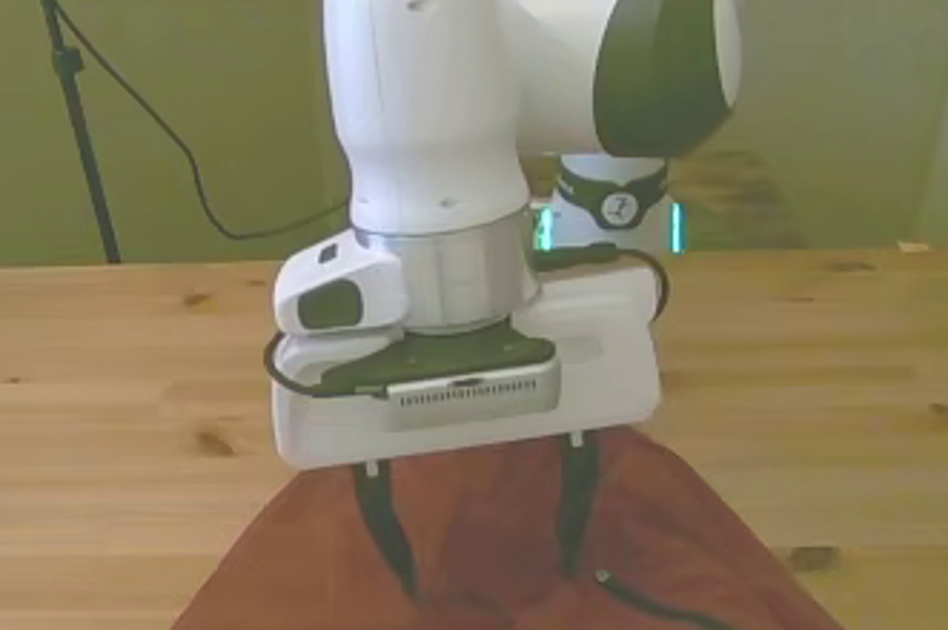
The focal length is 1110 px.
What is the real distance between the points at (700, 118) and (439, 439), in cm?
20.6
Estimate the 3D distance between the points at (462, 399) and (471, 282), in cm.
7.7
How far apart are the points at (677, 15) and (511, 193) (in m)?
0.111
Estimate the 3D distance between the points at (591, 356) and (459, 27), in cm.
18.1
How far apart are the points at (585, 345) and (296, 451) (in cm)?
15.8
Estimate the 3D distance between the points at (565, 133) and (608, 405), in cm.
14.0
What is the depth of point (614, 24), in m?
0.521
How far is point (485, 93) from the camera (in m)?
0.490
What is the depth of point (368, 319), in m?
0.530
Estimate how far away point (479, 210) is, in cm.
50.8
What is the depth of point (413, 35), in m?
0.472
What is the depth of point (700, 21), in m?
0.515
